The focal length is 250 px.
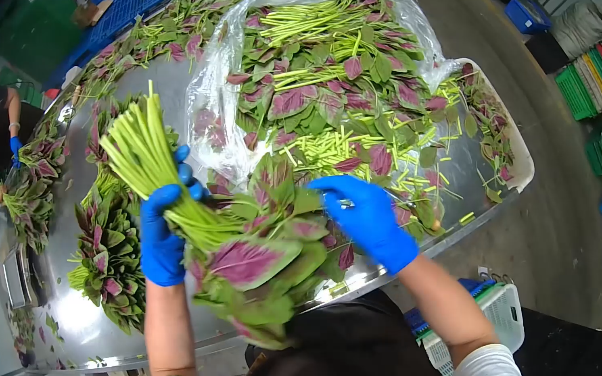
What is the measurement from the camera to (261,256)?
296 mm

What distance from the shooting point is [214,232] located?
301mm

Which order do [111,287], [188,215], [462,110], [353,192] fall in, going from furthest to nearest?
1. [462,110]
2. [111,287]
3. [353,192]
4. [188,215]

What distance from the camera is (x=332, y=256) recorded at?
0.50 metres

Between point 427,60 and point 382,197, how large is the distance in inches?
20.20

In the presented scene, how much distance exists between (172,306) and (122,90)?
751 millimetres

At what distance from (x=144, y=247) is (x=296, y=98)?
41.5 cm

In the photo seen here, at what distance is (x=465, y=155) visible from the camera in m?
0.53

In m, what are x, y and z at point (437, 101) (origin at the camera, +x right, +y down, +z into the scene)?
(0.337, -0.226, 0.535)

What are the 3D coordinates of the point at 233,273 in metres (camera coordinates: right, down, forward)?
(-0.087, 0.107, 0.293)

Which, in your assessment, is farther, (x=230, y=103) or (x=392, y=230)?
(x=230, y=103)

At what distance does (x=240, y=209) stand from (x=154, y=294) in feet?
0.59

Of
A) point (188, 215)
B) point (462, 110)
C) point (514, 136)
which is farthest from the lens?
point (514, 136)

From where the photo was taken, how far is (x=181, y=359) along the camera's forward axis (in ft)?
0.87

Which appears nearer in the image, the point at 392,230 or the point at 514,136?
the point at 392,230

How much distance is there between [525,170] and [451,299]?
907 millimetres

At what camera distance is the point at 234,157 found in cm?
53.5

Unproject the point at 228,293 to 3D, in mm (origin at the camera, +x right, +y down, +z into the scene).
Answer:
(-97, 135, 296)

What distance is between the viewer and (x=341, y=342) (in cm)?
30.3

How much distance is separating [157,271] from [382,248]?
299mm

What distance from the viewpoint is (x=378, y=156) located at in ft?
1.73

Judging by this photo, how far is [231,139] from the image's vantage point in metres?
0.54

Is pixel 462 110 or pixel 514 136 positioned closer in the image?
pixel 462 110
